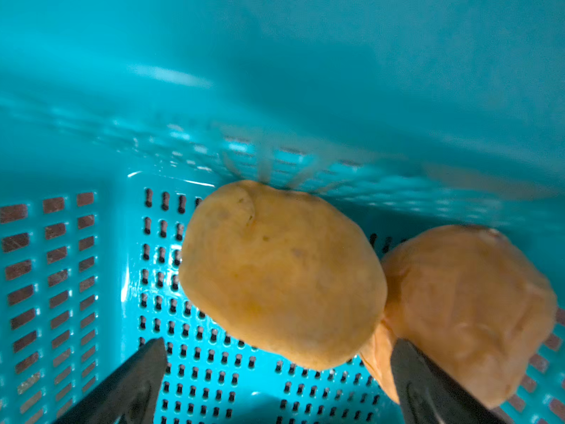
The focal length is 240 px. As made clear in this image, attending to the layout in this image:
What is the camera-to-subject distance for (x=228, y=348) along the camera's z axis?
0.499 ft

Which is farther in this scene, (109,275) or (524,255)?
(109,275)

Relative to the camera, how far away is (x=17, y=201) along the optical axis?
83mm

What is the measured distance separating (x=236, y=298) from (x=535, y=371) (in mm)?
132

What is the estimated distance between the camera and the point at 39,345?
4.07 inches

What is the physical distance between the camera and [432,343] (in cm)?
9.0

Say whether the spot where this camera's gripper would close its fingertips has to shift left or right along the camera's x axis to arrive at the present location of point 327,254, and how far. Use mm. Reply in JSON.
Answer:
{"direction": "right", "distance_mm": 17}

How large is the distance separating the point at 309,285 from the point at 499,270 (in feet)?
0.228

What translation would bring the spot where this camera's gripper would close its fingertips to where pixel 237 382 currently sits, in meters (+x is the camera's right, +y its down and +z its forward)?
(-0.030, 0.058, 0.068)

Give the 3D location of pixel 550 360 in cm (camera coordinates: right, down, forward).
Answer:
(11.1, 5.7, 10.1)

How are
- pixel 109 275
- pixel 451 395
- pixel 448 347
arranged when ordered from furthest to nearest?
pixel 109 275, pixel 448 347, pixel 451 395

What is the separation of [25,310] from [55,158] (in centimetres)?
6.0

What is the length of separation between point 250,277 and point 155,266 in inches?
3.29

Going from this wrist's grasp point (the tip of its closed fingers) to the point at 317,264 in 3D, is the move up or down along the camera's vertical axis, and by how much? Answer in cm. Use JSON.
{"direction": "up", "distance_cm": 3.4}

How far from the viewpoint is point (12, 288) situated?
0.289ft

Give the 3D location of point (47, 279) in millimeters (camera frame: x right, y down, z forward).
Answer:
(-103, 27, 101)

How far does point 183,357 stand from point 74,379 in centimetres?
5.6

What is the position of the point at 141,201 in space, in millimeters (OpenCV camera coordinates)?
(-76, -5, 126)

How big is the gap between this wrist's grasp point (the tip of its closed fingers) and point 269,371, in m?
0.080

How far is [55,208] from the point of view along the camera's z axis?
0.321ft

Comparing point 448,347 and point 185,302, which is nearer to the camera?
point 448,347

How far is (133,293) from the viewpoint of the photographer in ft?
0.460

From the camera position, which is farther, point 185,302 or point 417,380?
point 185,302

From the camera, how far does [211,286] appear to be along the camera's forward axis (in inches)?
3.36

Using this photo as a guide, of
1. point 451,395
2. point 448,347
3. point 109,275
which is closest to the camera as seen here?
point 451,395

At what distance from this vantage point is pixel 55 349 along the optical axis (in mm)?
112

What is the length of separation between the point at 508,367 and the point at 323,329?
6.7 centimetres
